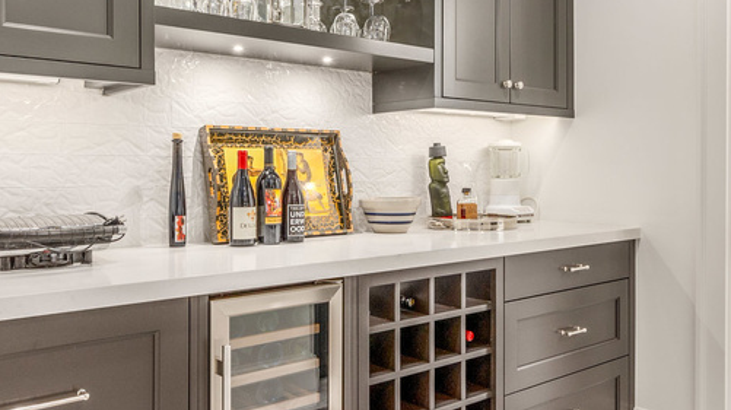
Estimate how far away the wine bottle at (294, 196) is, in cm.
237.7
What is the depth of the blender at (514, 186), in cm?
323.2
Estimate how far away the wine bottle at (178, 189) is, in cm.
222.9
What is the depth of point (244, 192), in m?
2.28
